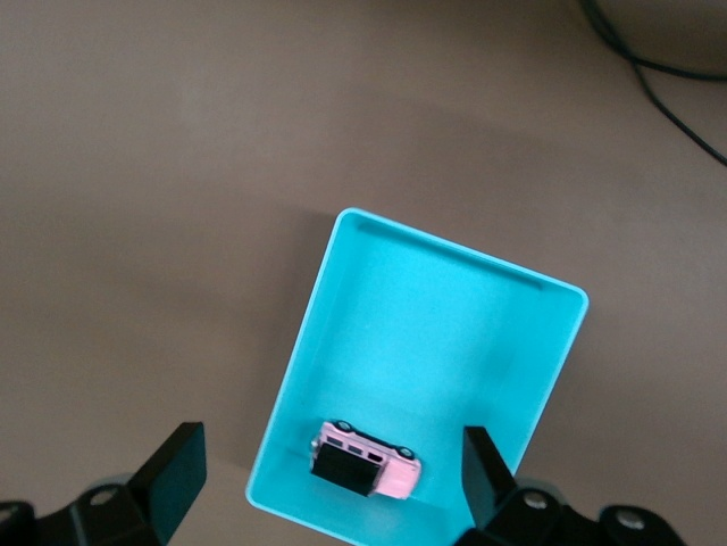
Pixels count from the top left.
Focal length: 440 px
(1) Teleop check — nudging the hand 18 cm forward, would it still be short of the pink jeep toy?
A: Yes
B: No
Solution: A
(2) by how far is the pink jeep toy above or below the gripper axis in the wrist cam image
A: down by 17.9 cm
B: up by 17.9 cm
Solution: A
